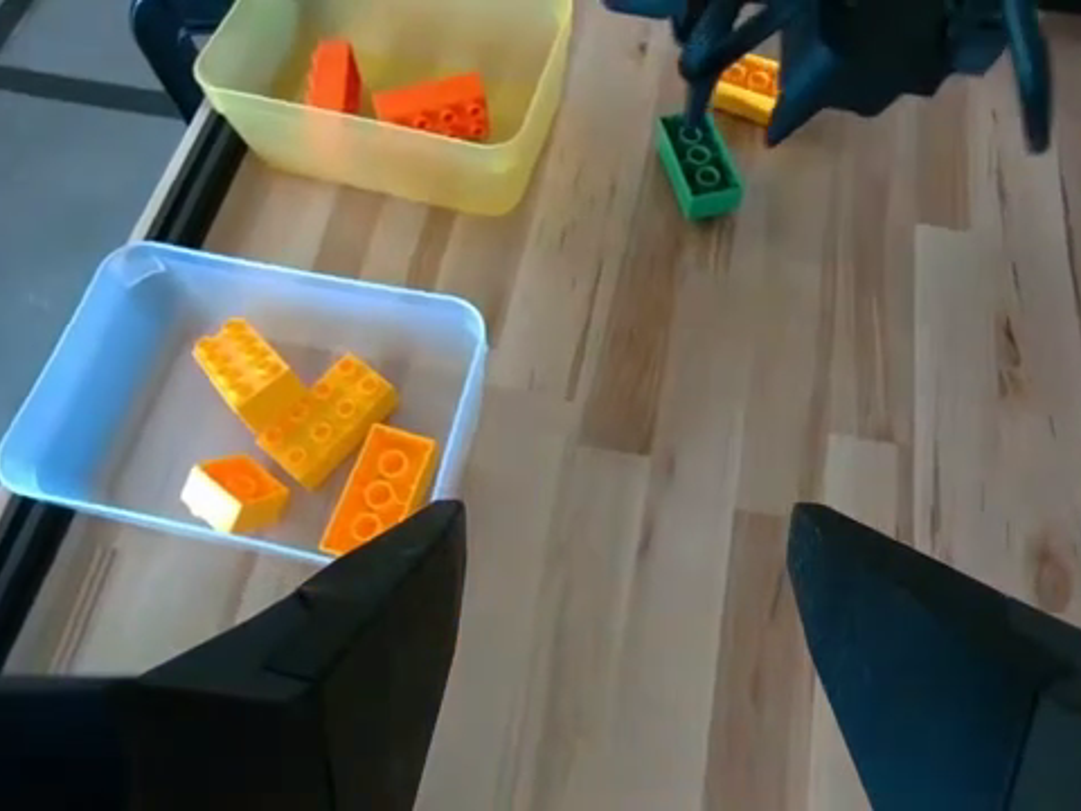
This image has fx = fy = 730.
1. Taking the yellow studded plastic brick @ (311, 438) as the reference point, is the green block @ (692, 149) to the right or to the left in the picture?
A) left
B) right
B
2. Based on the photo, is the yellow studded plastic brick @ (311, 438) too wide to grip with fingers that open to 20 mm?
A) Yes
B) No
A
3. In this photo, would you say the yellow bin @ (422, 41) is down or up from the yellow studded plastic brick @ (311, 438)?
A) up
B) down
A
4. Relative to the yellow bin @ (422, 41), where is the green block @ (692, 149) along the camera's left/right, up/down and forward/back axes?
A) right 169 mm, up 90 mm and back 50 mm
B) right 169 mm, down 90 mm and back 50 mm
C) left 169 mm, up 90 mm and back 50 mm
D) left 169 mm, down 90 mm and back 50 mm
B
